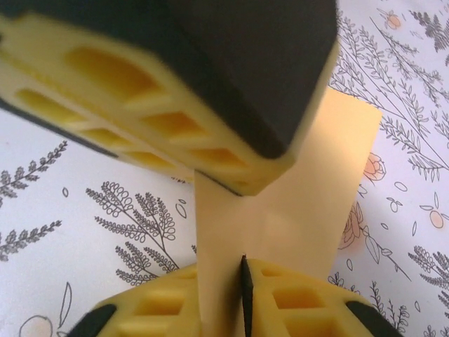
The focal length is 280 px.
**how far left right up down to get on the paper at pixel (289, 226)
In inches, please. Format: JSON Use signs: + is right and up.**
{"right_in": 0.9, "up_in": 0.2}

**What is the forward (approach-axis) distance from the jaw tips to the paper at pixel (289, 226) in inches? Format: JSON**
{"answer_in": 0.8}

